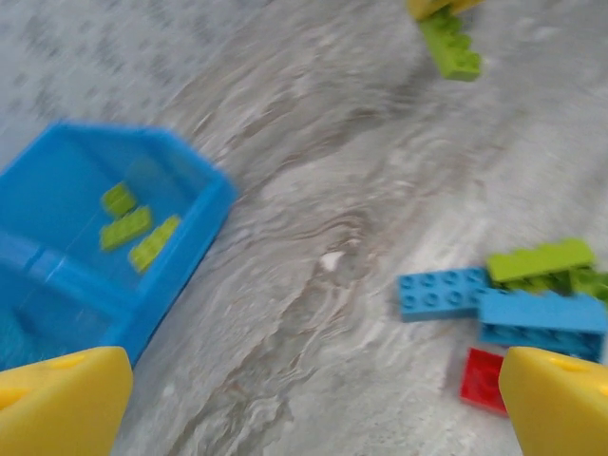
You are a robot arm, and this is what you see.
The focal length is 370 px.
<question>From the hand camera, give the red lego near (480, 391)'s vertical offset from the gripper centerline.
Options: 5 inches down | 5 inches up</question>
<answer>5 inches down</answer>
<question>Operator question: is the red lego near (480, 391) on the right of the gripper?
Options: Yes | No</question>
<answer>Yes</answer>
<question>What's the fingertip-to-target distance if the target is the blue lego near (440, 294)?
Options: 8 inches | 15 inches</question>
<answer>8 inches</answer>
<question>What lateral offset separates the light blue brick near (552, 322) from the gripper's fingertips?
Options: 5 inches to the left | 5 inches to the right</question>
<answer>5 inches to the right</answer>
<question>Where along the depth axis is the red lego near (480, 391), counting from the camera?
Options: 9 inches | 43 inches | 20 inches</question>
<answer>9 inches</answer>
<question>How much reach is still needed along the approach axis to get level with the light blue brick near (552, 322)?
Options: 6 inches | 9 inches | 4 inches | 14 inches</question>
<answer>4 inches</answer>
